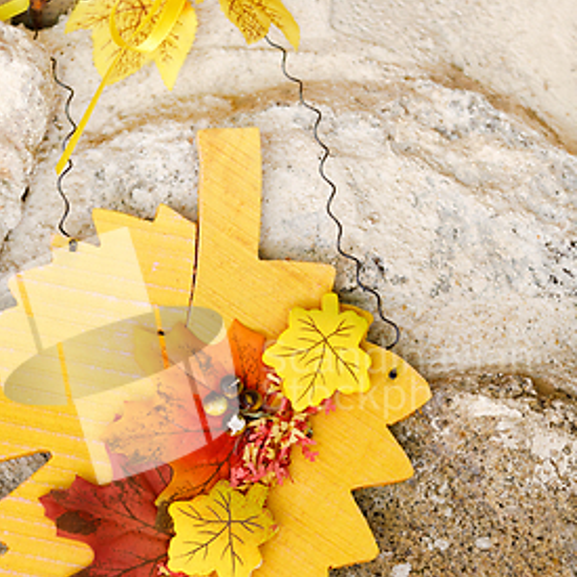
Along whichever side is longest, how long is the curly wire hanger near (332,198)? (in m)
Around 0.125 m, longest side.
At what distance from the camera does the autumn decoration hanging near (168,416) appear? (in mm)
383 mm or so.
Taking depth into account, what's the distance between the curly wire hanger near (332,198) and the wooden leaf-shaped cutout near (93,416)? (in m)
Best guess: 0.121 m.
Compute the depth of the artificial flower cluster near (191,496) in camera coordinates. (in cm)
38.3 cm, roughly.
